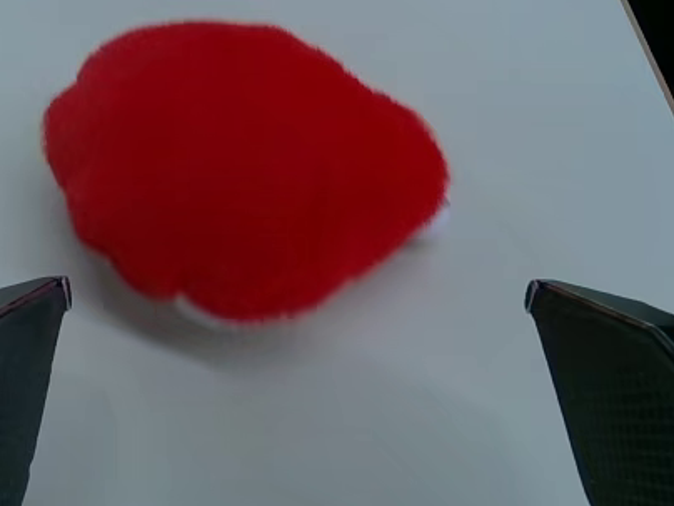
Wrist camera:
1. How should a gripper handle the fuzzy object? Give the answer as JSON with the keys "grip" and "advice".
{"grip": "gentle", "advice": "Close the jaws slowly around its sides, since it looks soft and may squash."}
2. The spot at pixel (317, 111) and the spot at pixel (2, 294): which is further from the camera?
the spot at pixel (317, 111)
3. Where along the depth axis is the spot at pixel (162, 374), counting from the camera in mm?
about 129 mm
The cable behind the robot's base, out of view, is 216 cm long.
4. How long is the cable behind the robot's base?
216 cm
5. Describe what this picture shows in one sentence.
A soft, fuzzy red object rests on a plain whitish surface, with dark gripper fingers showing at the left and right edges.
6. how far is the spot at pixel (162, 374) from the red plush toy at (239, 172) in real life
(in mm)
about 43 mm
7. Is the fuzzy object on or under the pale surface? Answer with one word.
On
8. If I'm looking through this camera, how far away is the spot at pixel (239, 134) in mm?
about 125 mm
